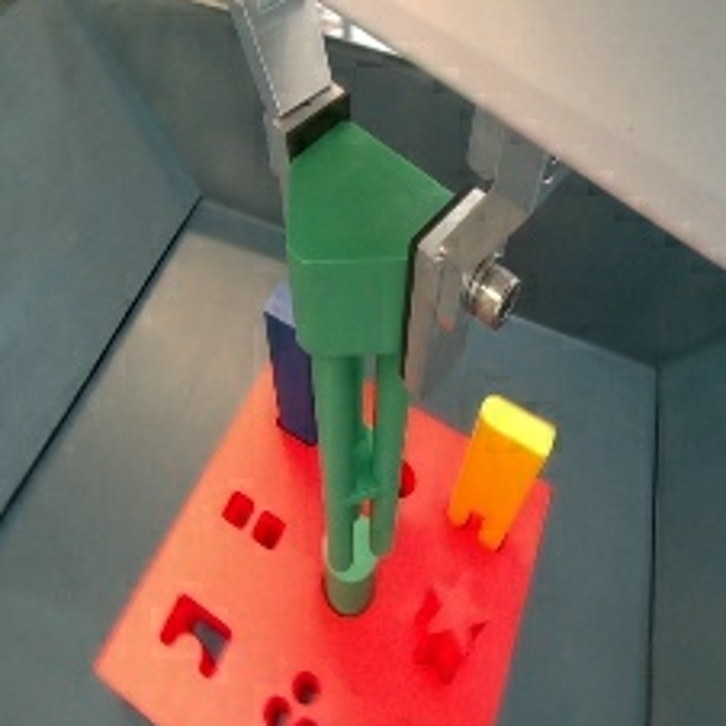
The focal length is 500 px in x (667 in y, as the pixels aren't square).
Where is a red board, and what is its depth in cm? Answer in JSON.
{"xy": [297, 705], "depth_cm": 30.3}
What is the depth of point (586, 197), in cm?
41.4
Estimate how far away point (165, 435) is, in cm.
43.6
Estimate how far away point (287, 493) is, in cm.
36.1
